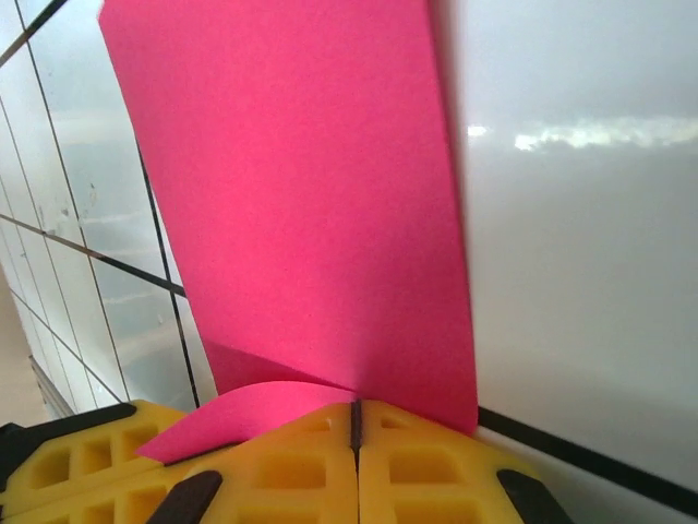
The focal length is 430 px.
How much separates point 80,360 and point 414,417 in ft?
1.09

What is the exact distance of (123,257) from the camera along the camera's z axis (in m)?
0.18

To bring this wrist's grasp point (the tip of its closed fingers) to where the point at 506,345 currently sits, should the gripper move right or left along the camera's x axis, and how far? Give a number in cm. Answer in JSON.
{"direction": "right", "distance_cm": 2.2}

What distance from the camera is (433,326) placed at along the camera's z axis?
0.07 metres

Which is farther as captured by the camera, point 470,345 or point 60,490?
point 60,490

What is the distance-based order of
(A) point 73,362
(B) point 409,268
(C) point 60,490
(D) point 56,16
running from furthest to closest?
(A) point 73,362, (D) point 56,16, (C) point 60,490, (B) point 409,268

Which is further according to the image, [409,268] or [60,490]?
[60,490]

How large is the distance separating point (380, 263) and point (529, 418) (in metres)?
0.04

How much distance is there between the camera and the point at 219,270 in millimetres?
119

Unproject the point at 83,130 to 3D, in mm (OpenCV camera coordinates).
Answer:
(-107, -55, 172)

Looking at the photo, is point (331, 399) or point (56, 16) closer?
point (331, 399)

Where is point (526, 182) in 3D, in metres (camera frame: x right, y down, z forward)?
(0.023, -0.011, 0.056)

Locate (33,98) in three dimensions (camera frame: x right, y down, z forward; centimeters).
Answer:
(-15.7, -8.4, 21.3)

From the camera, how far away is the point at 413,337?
77mm

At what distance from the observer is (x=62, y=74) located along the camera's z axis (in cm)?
17.2

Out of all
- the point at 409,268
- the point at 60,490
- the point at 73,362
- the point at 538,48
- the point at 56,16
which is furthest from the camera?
the point at 73,362

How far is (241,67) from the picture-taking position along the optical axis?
3.45 inches

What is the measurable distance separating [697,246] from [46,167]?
28.0 centimetres

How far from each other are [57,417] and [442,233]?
25.64 inches

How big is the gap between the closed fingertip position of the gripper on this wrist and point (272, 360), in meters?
0.03

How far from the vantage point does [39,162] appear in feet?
0.78

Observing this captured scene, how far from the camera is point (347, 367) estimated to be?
9.2cm

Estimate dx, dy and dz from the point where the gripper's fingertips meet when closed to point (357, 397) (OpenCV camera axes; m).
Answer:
(0.000, -0.006, 0.000)

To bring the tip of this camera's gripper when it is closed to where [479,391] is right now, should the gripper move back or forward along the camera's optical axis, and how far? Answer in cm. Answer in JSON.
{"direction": "back", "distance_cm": 2.2}

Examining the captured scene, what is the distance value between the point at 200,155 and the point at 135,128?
0.04m

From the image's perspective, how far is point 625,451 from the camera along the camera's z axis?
5.7 centimetres

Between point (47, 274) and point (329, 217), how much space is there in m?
0.33
